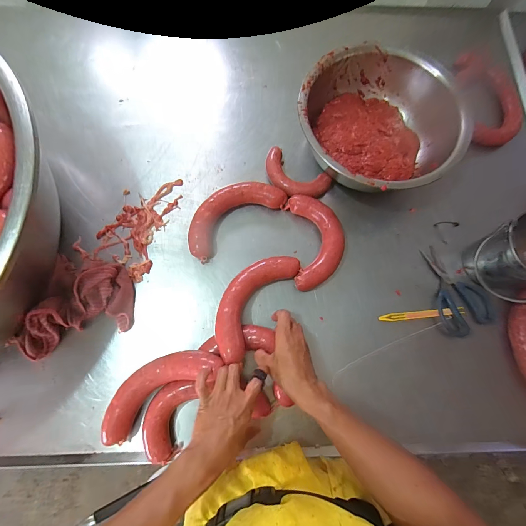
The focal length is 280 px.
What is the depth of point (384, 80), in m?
0.53
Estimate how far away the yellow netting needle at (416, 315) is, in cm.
56.5
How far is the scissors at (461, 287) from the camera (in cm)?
58.0
